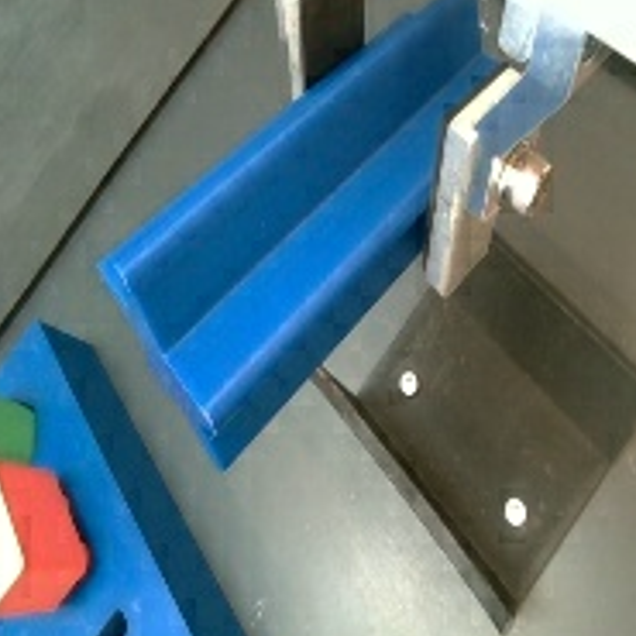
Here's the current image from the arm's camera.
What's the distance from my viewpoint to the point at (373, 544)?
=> Somewhere near 0.302 m.
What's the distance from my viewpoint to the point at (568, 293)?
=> Somewhere near 0.292 m.
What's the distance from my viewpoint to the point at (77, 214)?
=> Somewhere near 0.444 m.
